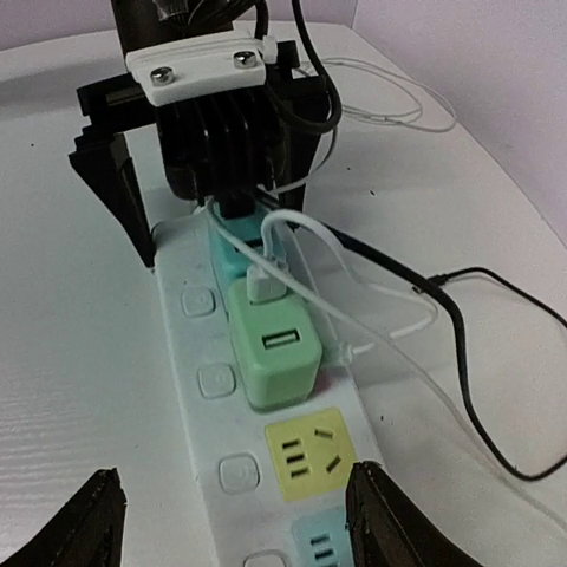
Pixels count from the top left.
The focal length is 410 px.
If the items were numbered upward starting from the bottom of the picture, which of the yellow outlet or the teal plug near x=235, y=262 gets the larger number?
A) the yellow outlet
B) the teal plug
=> B
In image coordinates where y increases downward, which object has the smaller y value: the yellow outlet or the white USB lead?
A) the yellow outlet
B) the white USB lead
=> B
